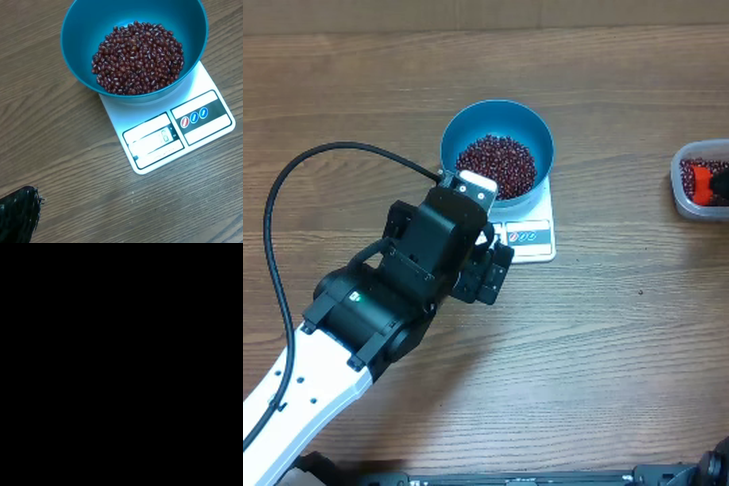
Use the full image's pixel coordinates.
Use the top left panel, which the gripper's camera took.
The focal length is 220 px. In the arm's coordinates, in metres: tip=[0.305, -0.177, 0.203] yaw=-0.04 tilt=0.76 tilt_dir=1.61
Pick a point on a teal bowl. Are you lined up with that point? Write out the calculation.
Teal bowl: pixel (78, 40)
Going straight down, the gripper lands at: (156, 194)
Error right in the image ~ -0.094 m
Error up in the image ~ 0.184 m
Image right, in the arm's axes = (cos(yaw), sin(yaw)) = (cos(-0.04), sin(-0.04)) = (0.999, -0.040)
Image up, in the arm's axes = (-sin(yaw), cos(yaw)) = (0.040, 0.999)
Move = error right * image right + error up * image up = -0.094 * (0.999, -0.040) + 0.184 * (0.040, 0.999) = (-0.087, 0.188) m
Goal = tip + move = (0.305, -0.177) + (-0.087, 0.188) = (0.218, 0.011) m
Distance to move = sqrt((-0.087)**2 + 0.188**2) = 0.207 m
Lined up (within 0.02 m)? 0.207 >= 0.02, so no
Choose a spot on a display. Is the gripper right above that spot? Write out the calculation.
Display: pixel (155, 137)
Going straight down, the gripper lands at: (156, 194)
Error right in the image ~ 0.000 m
Error up in the image ~ 0.073 m
Image right, in the arm's axes = (cos(yaw), sin(yaw)) = (cos(-0.04), sin(-0.04)) = (0.999, -0.040)
Image up, in the arm's axes = (-sin(yaw), cos(yaw)) = (0.040, 0.999)
Move = error right * image right + error up * image up = 0.000 * (0.999, -0.040) + 0.073 * (0.040, 0.999) = (0.003, 0.073) m
Goal = tip + move = (0.305, -0.177) + (0.003, 0.073) = (0.308, -0.104) m
Distance to move = sqrt(0.003**2 + 0.073**2) = 0.073 m
Lined up (within 0.02 m)? 0.073 >= 0.02, so no
